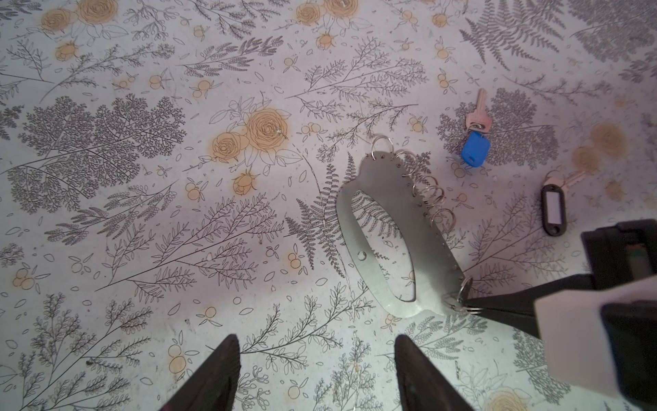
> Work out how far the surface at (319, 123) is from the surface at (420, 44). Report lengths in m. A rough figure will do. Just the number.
0.15
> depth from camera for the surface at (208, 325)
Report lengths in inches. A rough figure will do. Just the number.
7
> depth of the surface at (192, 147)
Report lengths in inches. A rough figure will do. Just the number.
9
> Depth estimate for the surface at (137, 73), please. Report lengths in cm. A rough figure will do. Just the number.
23
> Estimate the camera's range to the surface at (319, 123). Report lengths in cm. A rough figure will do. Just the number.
23
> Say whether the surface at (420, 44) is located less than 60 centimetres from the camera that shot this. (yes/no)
Yes.
